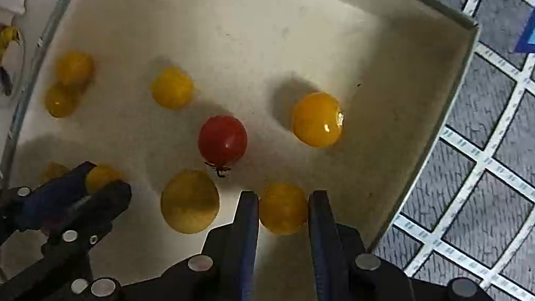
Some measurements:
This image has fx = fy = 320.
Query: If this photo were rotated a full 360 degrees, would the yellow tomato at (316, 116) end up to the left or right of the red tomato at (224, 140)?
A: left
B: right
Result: B: right
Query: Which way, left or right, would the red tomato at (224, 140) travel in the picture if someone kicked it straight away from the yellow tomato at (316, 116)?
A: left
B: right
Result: A: left
